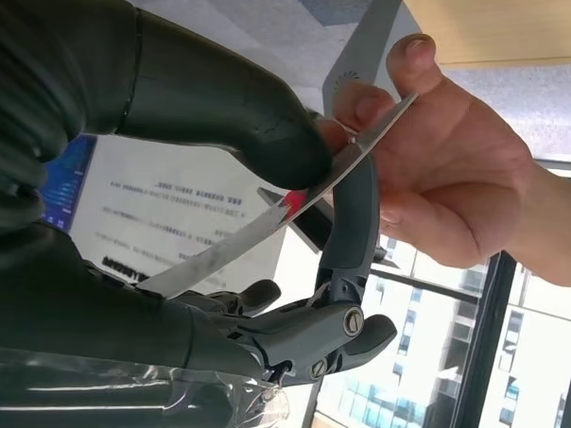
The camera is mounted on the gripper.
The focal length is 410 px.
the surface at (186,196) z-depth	392 cm.
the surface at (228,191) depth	362 cm.
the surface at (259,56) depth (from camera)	249 cm.
